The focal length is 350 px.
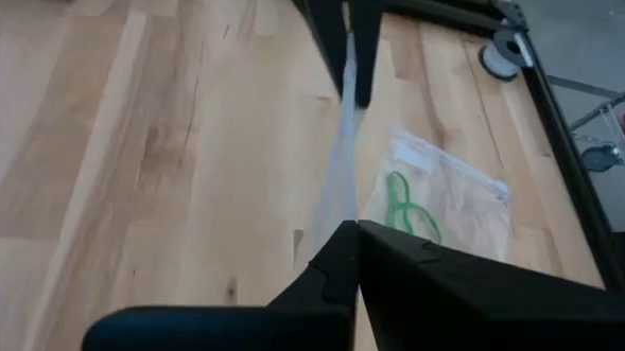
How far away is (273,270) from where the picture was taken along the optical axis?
0.29 m

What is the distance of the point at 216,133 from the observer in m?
0.33

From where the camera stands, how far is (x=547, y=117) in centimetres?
47.4

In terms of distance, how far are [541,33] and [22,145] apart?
256.1cm

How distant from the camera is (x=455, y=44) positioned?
0.50m

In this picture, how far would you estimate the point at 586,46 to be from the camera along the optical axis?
7.004ft

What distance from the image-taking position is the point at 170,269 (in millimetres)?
267

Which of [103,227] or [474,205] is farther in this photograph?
[474,205]

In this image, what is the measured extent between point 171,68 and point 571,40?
2.62 m

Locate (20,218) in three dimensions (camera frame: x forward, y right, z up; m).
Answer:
(0.255, -0.213, -0.032)

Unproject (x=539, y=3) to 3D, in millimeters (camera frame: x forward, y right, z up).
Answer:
(2219, 1508, 1143)

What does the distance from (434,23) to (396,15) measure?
6.4 centimetres

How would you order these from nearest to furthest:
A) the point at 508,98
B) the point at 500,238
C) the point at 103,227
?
1. the point at 103,227
2. the point at 500,238
3. the point at 508,98

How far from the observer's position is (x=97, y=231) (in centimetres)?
26.5

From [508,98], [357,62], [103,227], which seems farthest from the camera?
[508,98]

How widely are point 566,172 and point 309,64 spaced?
0.36 metres

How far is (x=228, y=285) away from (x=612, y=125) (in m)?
1.48

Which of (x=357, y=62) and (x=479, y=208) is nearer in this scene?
(x=357, y=62)

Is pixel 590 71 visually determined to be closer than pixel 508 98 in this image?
No

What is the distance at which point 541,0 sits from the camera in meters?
2.25

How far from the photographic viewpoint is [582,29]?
2.22m

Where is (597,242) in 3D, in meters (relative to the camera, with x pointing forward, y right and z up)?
(0.391, 0.336, -0.079)

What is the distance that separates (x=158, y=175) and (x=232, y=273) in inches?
4.14
